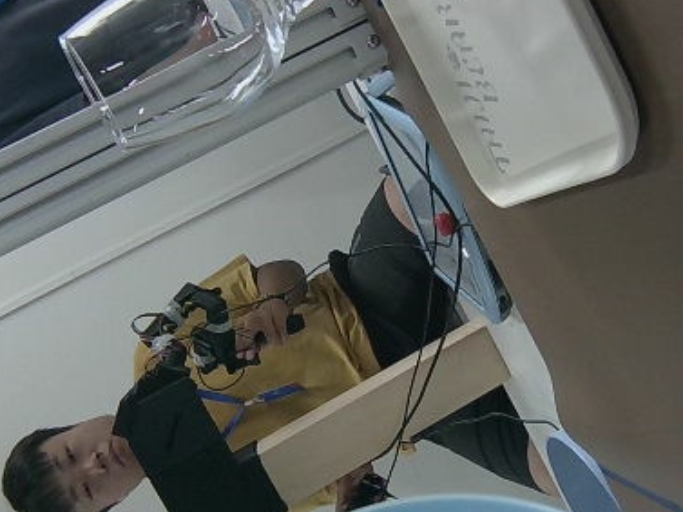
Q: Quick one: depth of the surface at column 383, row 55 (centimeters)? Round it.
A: Its depth is about 63 centimeters.
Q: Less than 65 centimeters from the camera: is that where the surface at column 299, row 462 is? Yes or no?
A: No
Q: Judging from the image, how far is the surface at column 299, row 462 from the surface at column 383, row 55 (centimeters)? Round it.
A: I get 76 centimeters.
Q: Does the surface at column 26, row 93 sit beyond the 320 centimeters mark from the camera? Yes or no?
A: No
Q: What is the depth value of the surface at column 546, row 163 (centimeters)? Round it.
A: Close to 45 centimeters.
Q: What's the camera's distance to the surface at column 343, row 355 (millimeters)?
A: Looks like 1625 millimeters.
